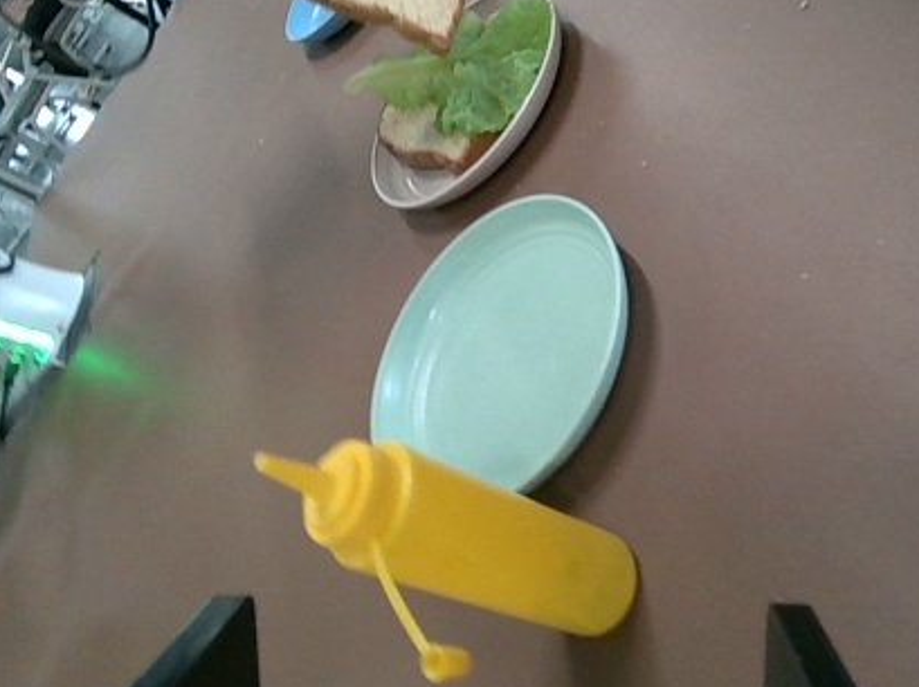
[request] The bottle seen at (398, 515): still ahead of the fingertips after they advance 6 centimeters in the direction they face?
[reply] Yes.
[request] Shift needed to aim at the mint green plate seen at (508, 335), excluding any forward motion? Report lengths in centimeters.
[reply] 2.6 to the left, then 0.0 up
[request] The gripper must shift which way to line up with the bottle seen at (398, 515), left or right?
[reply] left
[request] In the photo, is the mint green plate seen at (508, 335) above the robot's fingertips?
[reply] Yes.
